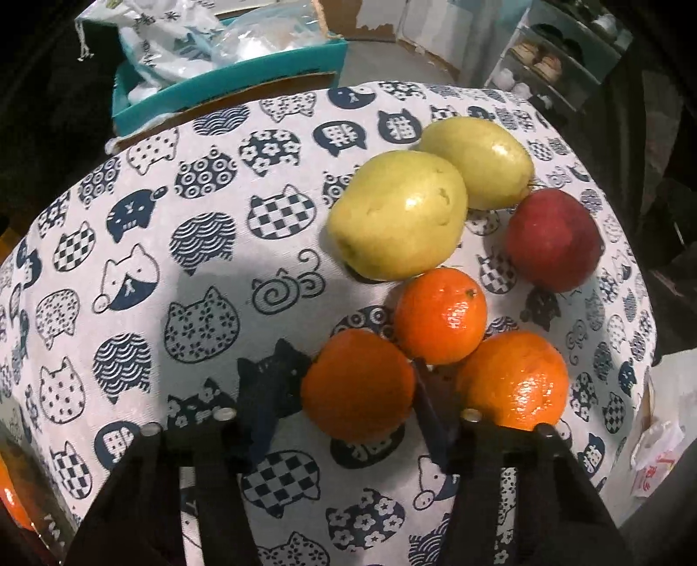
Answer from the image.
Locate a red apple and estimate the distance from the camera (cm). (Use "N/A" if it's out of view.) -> (553, 239), 12.5 centimeters
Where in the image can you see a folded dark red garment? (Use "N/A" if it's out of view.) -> N/A
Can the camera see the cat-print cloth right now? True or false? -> true
